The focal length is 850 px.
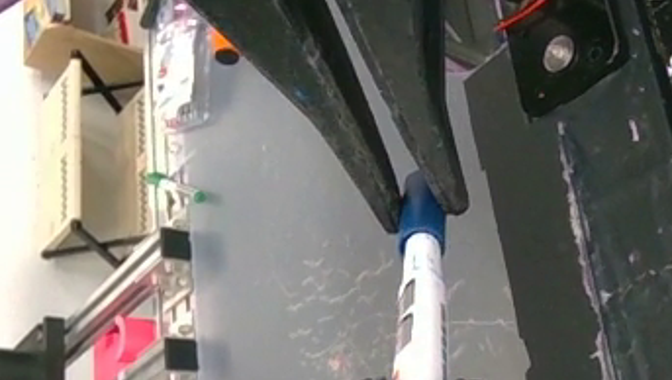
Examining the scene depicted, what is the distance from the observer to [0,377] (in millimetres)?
970

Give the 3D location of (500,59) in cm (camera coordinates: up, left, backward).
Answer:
(7.6, -9.8, -50.5)

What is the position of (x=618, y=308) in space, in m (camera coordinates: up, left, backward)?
(-0.057, -0.138, -0.397)

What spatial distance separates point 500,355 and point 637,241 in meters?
0.105

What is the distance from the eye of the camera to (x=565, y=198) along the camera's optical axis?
0.441 meters

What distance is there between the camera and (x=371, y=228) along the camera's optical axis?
1.920ft

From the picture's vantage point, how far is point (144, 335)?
841 millimetres

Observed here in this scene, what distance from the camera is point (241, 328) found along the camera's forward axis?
717 mm

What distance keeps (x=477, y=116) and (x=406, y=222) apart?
1.057ft

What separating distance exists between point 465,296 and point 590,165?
0.366 feet

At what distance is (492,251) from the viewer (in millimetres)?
479

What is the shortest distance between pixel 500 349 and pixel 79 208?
6.644ft

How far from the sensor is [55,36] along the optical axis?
8.528ft

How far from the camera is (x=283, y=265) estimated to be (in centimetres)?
67.8

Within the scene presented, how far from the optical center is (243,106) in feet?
2.569

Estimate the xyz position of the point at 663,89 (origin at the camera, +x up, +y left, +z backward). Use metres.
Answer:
(0.050, -0.160, -0.404)

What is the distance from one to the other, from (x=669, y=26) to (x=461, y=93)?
15.3 centimetres
